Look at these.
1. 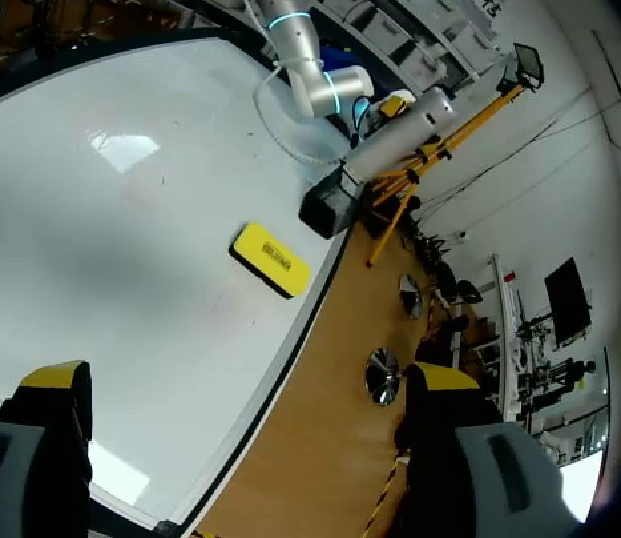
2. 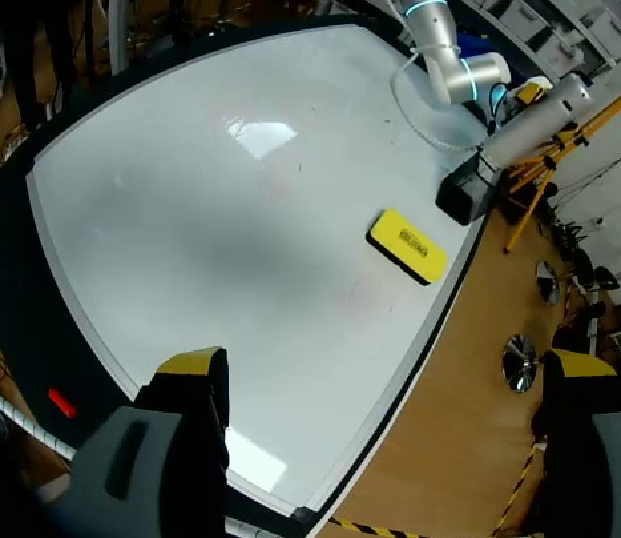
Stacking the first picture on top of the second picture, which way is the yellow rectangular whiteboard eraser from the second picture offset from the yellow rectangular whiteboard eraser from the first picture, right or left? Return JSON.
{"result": "right"}
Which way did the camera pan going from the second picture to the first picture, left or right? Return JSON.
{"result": "right"}
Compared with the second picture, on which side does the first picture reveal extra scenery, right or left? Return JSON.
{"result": "right"}
